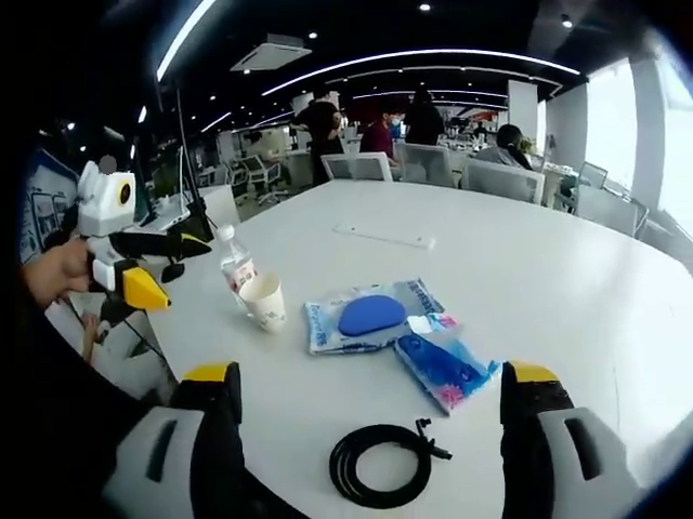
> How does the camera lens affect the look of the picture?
Wide-angle, fisheye-like distortion with dark corners
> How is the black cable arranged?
Coiled in a loop
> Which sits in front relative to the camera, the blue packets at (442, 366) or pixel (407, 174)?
blue packets at (442, 366)
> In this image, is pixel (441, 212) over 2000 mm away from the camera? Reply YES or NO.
NO
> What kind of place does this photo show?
It shows an open-plan office with people, desks and chairs in the background.
